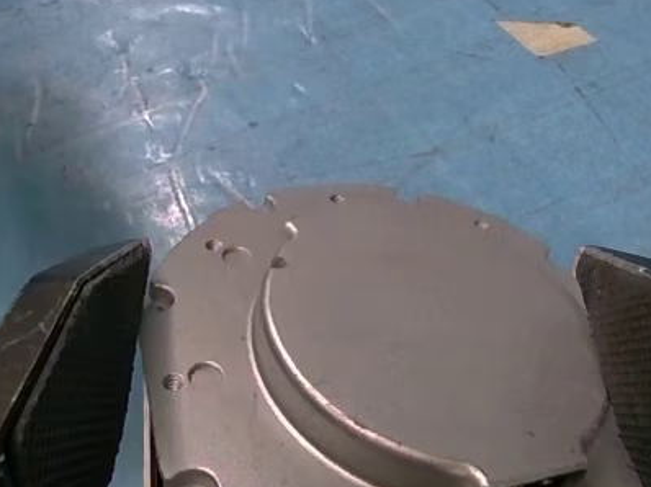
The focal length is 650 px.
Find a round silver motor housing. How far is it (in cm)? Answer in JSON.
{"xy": [377, 407], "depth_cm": 7.9}
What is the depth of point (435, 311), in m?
0.092
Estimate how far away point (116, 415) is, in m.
0.086
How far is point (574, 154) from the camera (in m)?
0.206
